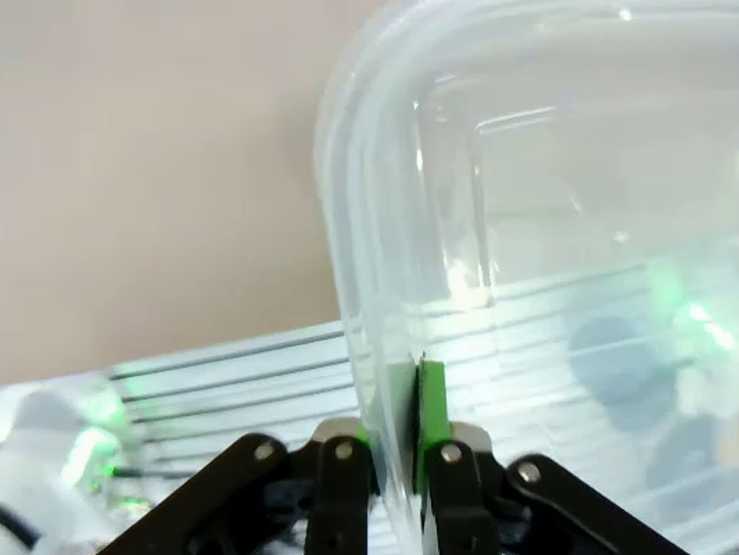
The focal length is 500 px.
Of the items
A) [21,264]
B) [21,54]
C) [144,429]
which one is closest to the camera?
[21,54]

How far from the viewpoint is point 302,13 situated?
9.87 inches

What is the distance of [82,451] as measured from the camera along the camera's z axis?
0.47 meters

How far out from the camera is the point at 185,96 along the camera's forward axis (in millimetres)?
265

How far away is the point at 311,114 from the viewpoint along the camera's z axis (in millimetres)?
274

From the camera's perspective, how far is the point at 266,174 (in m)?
0.28

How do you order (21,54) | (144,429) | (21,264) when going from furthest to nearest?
1. (144,429)
2. (21,264)
3. (21,54)

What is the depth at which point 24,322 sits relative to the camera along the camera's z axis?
1.034ft

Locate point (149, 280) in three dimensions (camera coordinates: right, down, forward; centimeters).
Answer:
(-14.4, 0.2, 30.8)

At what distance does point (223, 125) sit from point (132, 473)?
1.453 ft

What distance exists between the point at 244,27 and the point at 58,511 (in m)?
0.49

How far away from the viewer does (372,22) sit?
251 millimetres

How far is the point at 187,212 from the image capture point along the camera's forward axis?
0.29m

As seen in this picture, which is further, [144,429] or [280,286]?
[144,429]

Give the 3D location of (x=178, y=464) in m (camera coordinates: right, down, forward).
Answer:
(-0.226, 0.219, 0.535)

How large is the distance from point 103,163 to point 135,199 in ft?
0.10

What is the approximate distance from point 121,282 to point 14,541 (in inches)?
11.72

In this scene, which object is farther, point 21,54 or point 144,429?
point 144,429

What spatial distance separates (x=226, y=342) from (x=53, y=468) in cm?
30.7

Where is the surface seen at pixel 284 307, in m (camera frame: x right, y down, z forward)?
(-0.054, 0.019, 0.318)

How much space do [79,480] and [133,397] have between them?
11.6 centimetres

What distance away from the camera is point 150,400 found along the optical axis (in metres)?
0.50

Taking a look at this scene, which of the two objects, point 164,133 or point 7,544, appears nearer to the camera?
point 164,133
